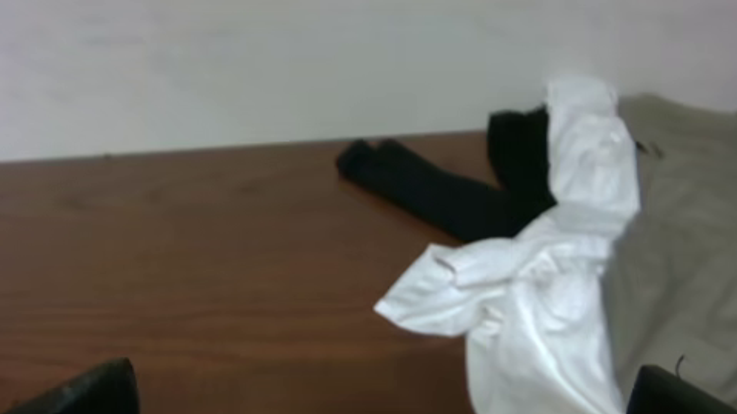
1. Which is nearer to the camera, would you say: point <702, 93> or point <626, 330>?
point <626, 330>
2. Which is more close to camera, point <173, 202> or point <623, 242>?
point <623, 242>
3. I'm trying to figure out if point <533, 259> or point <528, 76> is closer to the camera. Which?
point <533, 259>
